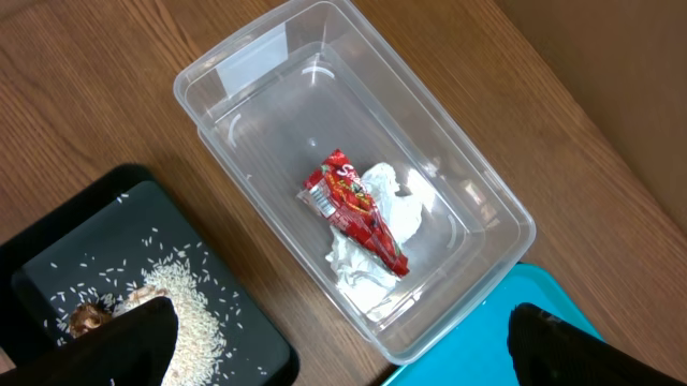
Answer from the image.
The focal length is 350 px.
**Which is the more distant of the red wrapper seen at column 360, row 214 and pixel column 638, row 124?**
Pixel column 638, row 124.

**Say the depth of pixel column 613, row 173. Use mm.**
469mm.

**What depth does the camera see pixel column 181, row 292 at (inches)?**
14.2in.

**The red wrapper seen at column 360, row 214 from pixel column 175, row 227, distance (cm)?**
19.9cm.

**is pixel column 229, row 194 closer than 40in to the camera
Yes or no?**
Yes.

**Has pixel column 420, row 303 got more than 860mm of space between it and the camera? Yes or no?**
No.

